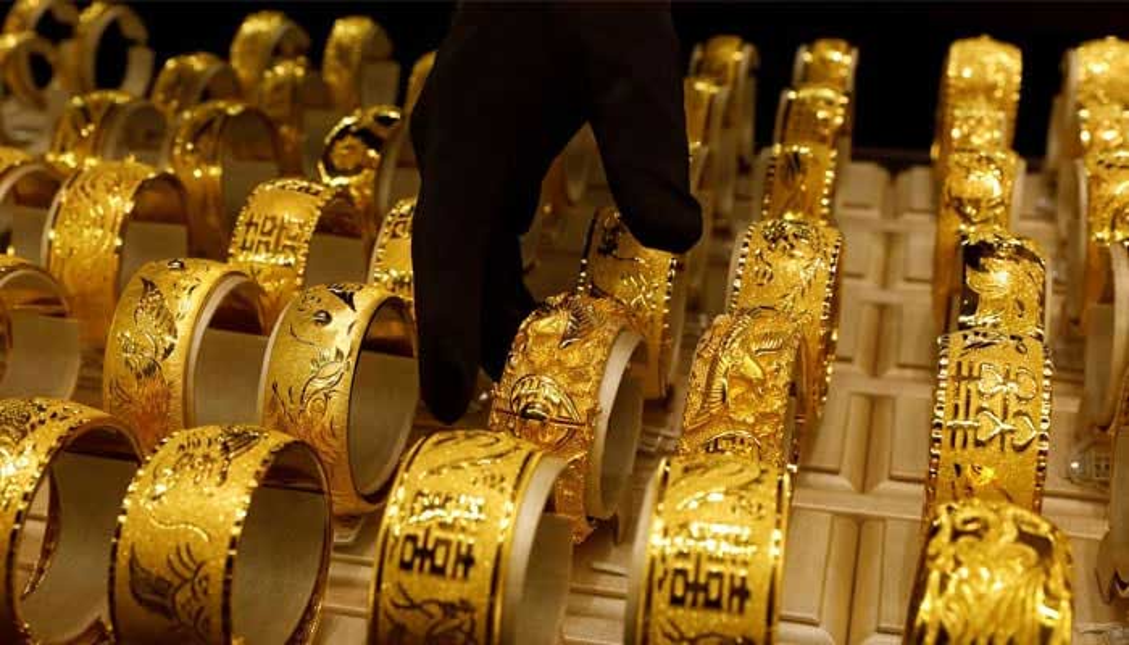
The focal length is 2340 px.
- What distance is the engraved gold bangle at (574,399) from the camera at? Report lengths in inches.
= 22.8
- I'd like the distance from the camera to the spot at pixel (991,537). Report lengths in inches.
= 20.1
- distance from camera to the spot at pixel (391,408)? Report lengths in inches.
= 25.6
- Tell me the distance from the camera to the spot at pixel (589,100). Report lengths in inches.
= 23.6
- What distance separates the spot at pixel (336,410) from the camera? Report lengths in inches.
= 23.2
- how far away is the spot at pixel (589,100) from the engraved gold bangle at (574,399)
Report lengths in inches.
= 3.1
